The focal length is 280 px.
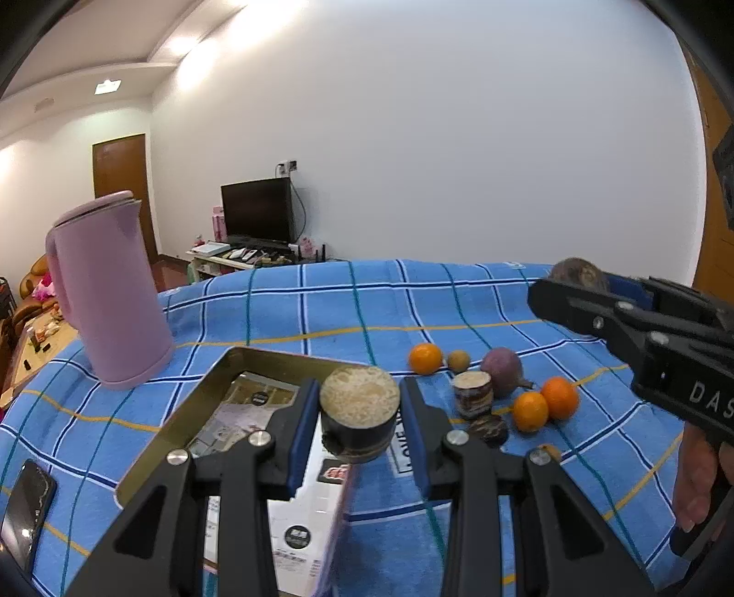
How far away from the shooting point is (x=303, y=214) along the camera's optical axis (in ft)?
5.825

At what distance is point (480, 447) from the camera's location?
7.1 cm

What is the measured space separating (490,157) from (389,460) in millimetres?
1361

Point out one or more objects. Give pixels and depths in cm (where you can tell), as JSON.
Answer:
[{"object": "phone", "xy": [25, 510]}, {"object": "pink kettle", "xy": [108, 294]}, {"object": "open metal tin", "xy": [184, 413], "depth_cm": 19.3}, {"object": "blue checked cloth", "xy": [321, 312], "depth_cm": 38.1}, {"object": "purple round fruit", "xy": [503, 370], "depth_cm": 24.3}, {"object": "dark chunk", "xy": [489, 430], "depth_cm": 19.2}]

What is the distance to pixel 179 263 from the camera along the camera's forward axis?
3119 millimetres

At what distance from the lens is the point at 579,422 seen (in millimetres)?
212

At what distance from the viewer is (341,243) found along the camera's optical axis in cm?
171.9

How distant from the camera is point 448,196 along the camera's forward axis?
4.173 ft

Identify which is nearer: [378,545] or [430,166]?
[378,545]

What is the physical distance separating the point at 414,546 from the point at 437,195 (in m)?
1.430

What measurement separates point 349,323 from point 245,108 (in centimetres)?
225.4

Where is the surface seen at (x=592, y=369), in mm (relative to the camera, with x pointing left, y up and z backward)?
(-308, -74, -271)

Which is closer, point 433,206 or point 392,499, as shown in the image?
point 392,499

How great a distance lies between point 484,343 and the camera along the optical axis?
349 millimetres

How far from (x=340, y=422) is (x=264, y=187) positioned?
1.914 metres

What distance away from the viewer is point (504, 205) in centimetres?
114.0

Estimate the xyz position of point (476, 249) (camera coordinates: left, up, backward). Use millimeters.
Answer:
(-593, 329, -1305)

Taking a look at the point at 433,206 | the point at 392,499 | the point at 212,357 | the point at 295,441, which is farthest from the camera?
the point at 433,206
